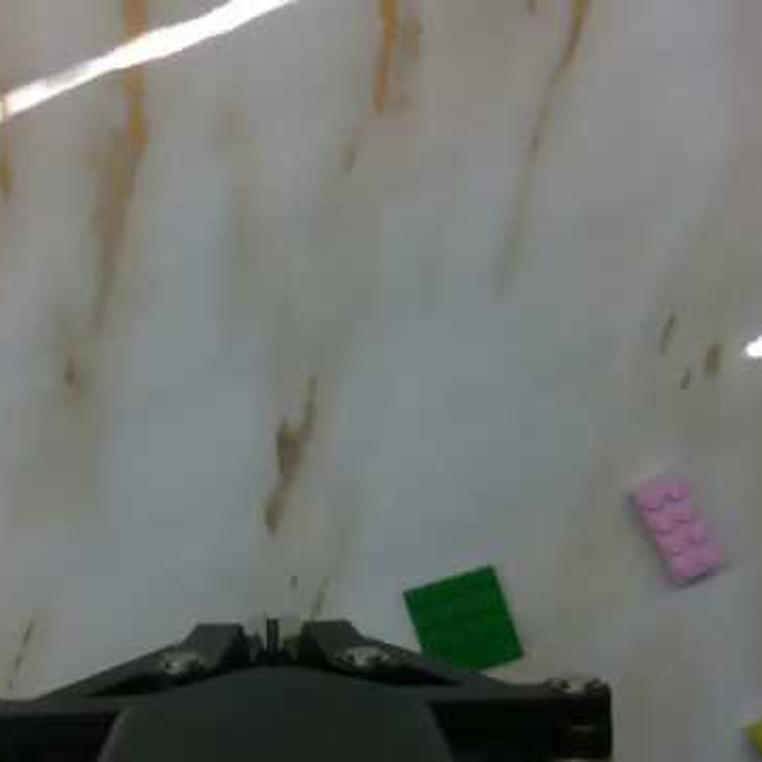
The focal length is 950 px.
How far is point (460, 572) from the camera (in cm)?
32.8
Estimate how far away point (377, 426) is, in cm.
32.9
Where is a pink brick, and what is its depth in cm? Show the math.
Location: (661, 498)
Edge pixels: (652, 479), (703, 573)
Apparent size = √((703 − 652)² + (573 − 479)²) = 107 px
Actual size ≈ 3.4 cm
Depth = focal length × actual size / apparent size = 950 × 3.4 / 107 = 30.2 cm
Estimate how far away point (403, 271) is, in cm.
32.8
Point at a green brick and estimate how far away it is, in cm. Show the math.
Location: (460, 612)
Edge pixels: (420, 639), (507, 610)
Apparent size = √((507 − 420)² + (639 − 610)²) = 92 px
Actual size ≈ 3.1 cm
Depth = focal length × actual size / apparent size = 950 × 3.1 / 92 = 32.0 cm
